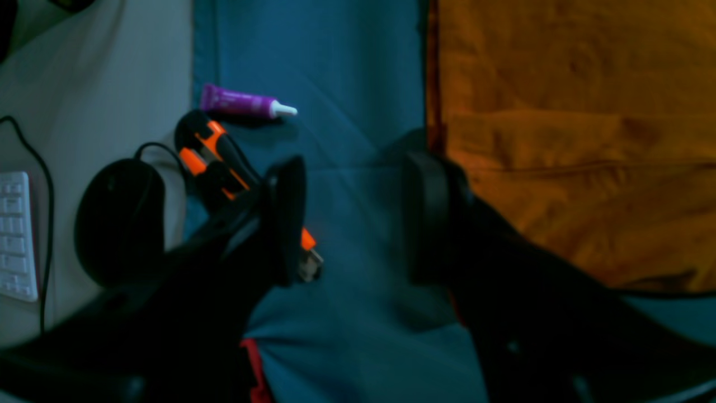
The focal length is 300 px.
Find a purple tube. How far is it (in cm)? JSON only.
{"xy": [240, 103], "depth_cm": 22.8}
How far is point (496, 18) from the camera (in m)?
0.203
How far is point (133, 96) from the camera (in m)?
0.268
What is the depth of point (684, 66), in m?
0.176
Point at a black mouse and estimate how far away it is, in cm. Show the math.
Location: (117, 218)
Endpoints: (75, 222), (163, 223)
Apparent size = sqrt((163 - 75)^2 + (223 - 222)^2) = 88 px
Actual size ≈ 6.6 cm
Depth = focal length * actual size / apparent size = 300 * 6.6 / 88 = 22.5 cm
